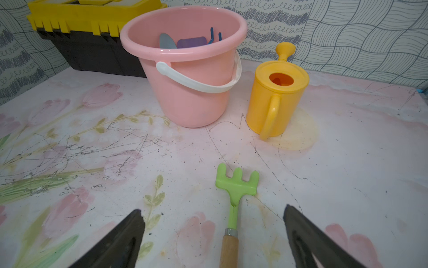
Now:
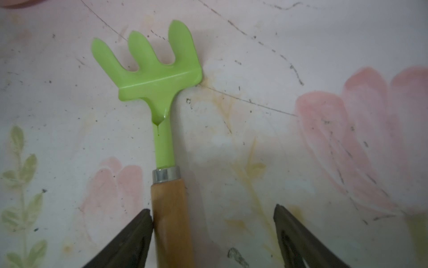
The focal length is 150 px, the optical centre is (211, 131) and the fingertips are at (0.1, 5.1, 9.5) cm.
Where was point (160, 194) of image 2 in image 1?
[228, 241]
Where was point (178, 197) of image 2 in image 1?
[235, 247]
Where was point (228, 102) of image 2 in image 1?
[266, 210]
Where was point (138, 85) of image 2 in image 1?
[226, 183]
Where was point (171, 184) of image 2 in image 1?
[234, 239]
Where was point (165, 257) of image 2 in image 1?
out of view
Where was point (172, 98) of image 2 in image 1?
[241, 196]
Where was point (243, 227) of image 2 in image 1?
out of view
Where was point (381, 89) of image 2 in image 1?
[344, 239]
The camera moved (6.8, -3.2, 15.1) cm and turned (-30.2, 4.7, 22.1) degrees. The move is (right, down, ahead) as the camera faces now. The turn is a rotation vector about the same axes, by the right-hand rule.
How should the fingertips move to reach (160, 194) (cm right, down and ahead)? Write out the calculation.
Same point in image 1: (228, 241)
Lens distortion: small
Corrected for the turn = (228, 241) rotated by (30.2, -4.7, -22.1) degrees = (233, 139)
Disparity in x = 233 - 160 = 73 px
Pixels from centre = 233 - 211 = 22 px
Depth = (focal length * move right - pixels from centre * move ahead) / disparity = (150 * 6.8 - 22 * 15.1) / 73 = (1020 - 332.2) / 73 = 687.8 / 73 = 9.4 cm
Right of the camera ≈ -3.3 cm
Down from the camera ≈ 3.7 cm
Offset = (right, down, depth) - fingertips = (-3.3, 3.7, 9.4) - (0.1, 5.1, 9.5) = (-3.4, -1.4, -0.1) cm
If I closed now, would that point be between the fingertips? maybe
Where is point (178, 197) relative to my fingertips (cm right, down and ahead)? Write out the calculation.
Same point in image 1: (235, 247)
Lens distortion: small
Corrected for the turn = (235, 247) rotated by (30.2, -4.7, -22.1) degrees = (239, 140)
Disparity in x = 239 - 178 = 61 px
Pixels from centre = 239 - 211 = 28 px
Depth = (focal length * move right - pixels from centre * move ahead) / disparity = (150 * 6.8 - 28 * 15.1) / 61 = (1020 - 422.8) / 61 = 597.2 / 61 = 9.8 cm
Right of the camera ≈ -2.2 cm
Down from the camera ≈ 4.0 cm
Offset = (right, down, depth) - fingertips = (-2.2, 4.0, 9.8) - (0.1, 5.1, 9.5) = (-2.3, -1.1, 0.3) cm
If I closed now, would that point be between the fingertips? maybe
